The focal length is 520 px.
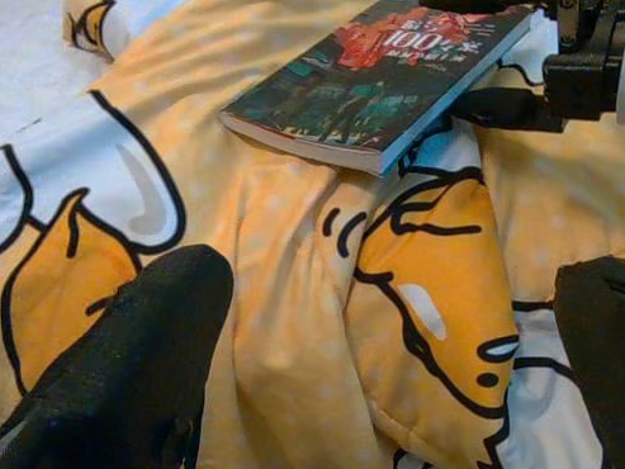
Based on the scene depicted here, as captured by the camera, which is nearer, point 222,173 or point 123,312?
point 123,312

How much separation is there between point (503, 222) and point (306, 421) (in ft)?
0.567

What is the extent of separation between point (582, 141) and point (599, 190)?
4.2 centimetres

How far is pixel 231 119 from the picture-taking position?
13.97 inches

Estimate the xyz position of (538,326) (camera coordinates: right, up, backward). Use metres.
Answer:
(0.132, -0.054, -0.294)

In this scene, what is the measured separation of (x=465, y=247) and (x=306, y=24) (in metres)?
0.233

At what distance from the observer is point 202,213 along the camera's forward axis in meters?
0.329

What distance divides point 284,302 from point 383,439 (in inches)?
4.34

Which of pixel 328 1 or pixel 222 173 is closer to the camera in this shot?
pixel 222 173

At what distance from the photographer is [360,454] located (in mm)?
321

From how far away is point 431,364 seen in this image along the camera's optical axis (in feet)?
0.901

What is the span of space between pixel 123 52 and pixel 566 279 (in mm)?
398

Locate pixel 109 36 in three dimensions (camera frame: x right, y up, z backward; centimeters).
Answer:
(-16.6, 16.3, -43.7)

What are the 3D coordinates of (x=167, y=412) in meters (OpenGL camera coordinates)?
(-0.020, -0.025, -0.075)

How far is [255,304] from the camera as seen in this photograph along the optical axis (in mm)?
303

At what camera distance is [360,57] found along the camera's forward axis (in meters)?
0.379

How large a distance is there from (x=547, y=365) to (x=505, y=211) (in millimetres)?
95

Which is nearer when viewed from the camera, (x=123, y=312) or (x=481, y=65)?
(x=123, y=312)

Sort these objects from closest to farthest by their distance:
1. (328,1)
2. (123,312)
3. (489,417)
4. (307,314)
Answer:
(123,312) < (489,417) < (307,314) < (328,1)

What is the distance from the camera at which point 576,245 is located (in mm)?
302

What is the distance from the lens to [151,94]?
36.9 centimetres

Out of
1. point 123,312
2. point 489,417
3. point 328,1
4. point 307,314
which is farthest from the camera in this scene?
point 328,1

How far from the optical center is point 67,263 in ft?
1.090
